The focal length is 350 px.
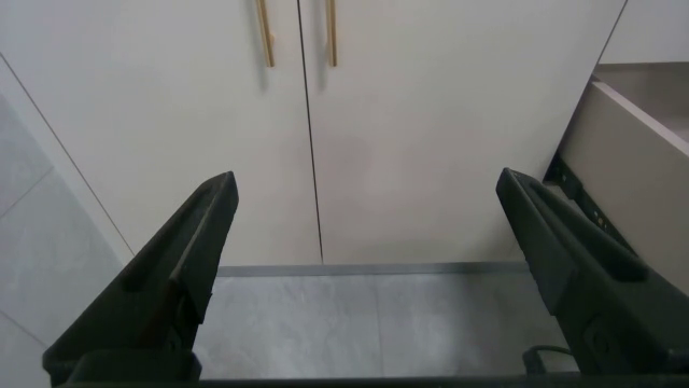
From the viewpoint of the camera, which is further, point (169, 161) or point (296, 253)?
point (296, 253)

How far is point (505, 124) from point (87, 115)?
0.654 meters

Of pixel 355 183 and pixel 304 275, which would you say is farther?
pixel 304 275

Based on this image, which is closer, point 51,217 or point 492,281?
point 51,217

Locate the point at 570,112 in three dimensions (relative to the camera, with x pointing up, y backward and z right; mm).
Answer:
(134, -551, 358)

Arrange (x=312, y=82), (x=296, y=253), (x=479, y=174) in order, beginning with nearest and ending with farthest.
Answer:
(x=312, y=82), (x=479, y=174), (x=296, y=253)

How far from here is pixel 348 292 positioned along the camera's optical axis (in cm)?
88.5

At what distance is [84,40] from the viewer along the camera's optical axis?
45.6cm

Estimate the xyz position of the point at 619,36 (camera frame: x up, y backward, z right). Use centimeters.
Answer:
(22.0, -47.4, 37.6)

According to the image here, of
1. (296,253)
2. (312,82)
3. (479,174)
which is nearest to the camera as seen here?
(312,82)

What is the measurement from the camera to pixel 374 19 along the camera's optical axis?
1.482ft

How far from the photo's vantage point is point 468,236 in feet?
2.474

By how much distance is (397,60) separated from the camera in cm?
48.9

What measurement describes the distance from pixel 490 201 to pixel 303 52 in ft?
1.455

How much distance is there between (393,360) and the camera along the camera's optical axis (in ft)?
2.500

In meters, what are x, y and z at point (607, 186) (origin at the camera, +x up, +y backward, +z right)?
(0.015, -0.513, 0.390)

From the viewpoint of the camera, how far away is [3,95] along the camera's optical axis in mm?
505

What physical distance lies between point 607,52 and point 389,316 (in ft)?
2.148

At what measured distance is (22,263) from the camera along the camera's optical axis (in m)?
0.536

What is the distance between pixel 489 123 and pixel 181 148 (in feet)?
1.655

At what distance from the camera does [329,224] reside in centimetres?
71.8

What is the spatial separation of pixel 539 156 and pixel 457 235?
0.757ft

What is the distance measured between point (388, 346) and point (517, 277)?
0.386 meters
